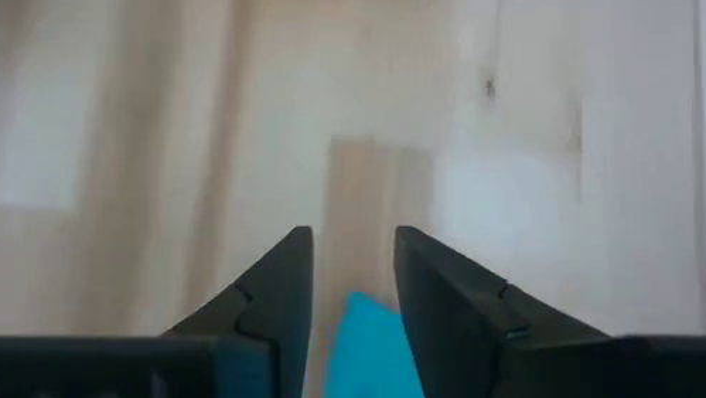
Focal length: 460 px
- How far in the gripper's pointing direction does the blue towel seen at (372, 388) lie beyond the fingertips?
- 1.4 centimetres.
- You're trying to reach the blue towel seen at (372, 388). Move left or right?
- Right.
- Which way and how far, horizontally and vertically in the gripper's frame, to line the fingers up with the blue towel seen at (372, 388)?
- Right 1.0 centimetres; down 6.1 centimetres.
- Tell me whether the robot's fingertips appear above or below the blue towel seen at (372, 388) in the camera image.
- Above.
